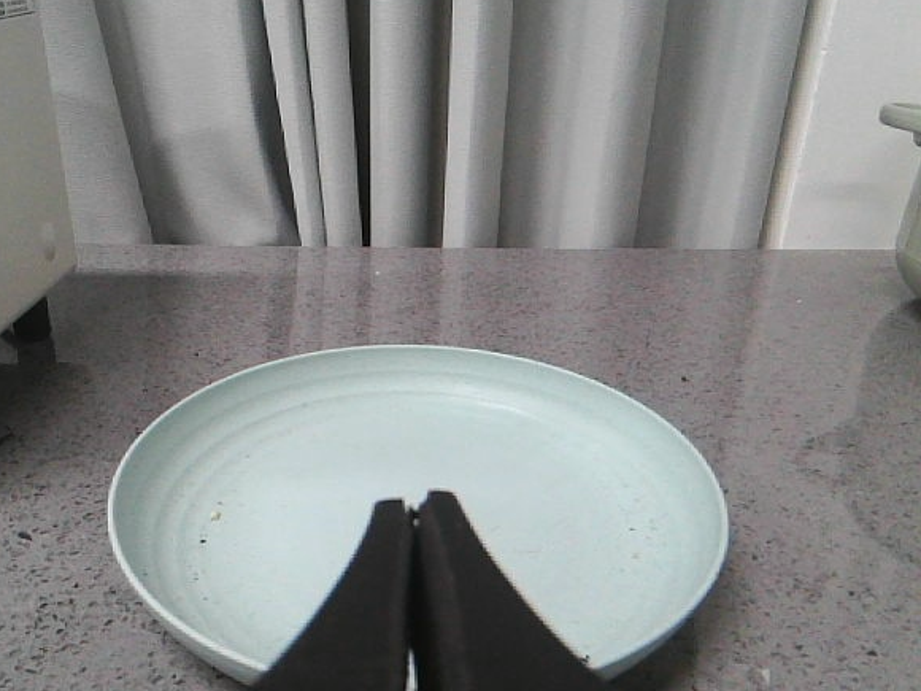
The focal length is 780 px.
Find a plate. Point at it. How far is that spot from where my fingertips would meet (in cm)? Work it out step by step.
Where the fingertips would meet: pixel (425, 555), depth ≈ 11.7 cm
Plate: pixel (243, 496), depth ≈ 28.8 cm
Ahead = object depth - fingertip depth = 28.8 - 11.7 = 17.1 cm
Right of the fingertips ≈ -6.6 cm
Down from the fingertips ≈ 2.4 cm
Distance = √(ahead² + right² + down²) = √(17.1² + (-6.6)² + 2.4²) = 18.5 cm
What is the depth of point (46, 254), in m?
0.396
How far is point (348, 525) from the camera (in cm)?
27.5
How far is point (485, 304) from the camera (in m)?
0.501
